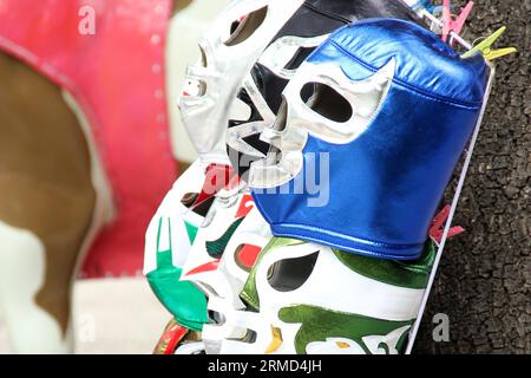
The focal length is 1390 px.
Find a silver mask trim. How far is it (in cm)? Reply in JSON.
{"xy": [315, 122], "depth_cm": 152.4}
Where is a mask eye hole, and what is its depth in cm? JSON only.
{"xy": [326, 102], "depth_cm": 154.9}
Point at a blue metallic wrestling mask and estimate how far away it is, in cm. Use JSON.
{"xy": [369, 139], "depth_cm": 150.6}
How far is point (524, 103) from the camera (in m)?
1.901
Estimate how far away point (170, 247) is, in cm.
182.9
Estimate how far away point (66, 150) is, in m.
2.130
